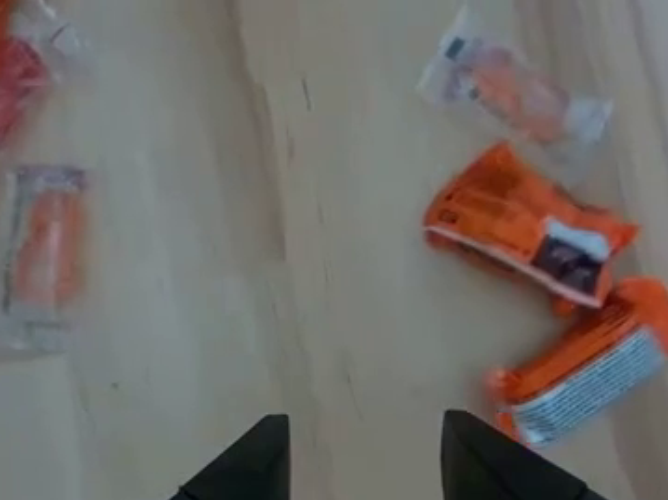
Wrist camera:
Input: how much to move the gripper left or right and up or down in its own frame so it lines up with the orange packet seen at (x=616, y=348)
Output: Right by 10.7 centimetres; down by 2.7 centimetres.
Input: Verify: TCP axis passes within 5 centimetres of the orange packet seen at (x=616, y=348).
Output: No.
